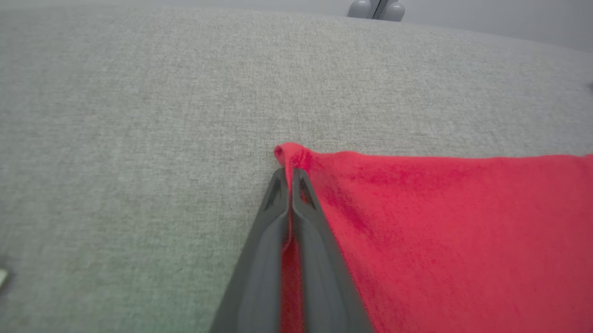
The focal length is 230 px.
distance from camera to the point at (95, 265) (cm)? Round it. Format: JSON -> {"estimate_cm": 8}
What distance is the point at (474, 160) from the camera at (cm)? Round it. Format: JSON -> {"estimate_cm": 12}
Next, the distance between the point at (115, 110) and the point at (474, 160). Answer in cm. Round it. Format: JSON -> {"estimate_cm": 19}
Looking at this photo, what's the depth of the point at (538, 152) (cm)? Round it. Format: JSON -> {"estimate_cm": 13}
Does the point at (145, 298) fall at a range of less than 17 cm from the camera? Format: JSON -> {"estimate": true}
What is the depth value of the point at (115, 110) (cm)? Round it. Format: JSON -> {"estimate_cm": 11}
